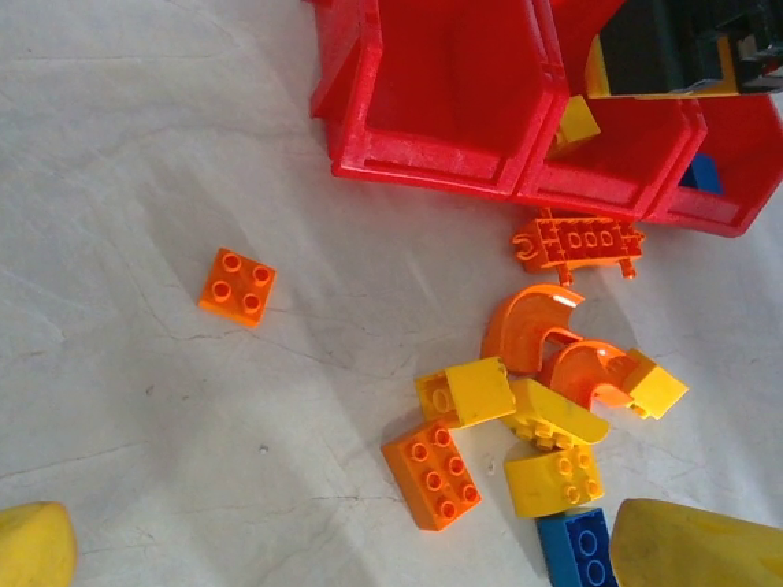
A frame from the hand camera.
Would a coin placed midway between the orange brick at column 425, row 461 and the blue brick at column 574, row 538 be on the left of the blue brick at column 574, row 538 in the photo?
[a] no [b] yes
[b]
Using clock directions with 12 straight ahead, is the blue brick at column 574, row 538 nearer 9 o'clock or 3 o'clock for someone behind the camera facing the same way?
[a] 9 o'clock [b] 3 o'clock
[b]
